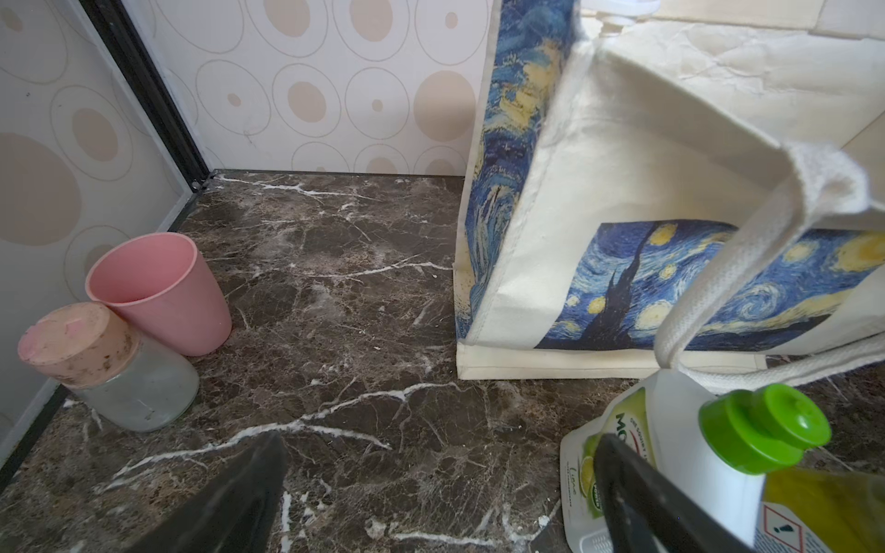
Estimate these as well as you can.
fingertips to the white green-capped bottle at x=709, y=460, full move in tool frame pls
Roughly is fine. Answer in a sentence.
In the end effector's own frame, reaching the white green-capped bottle at x=709, y=460 takes a move of 12cm right, 5cm down and 3cm forward.
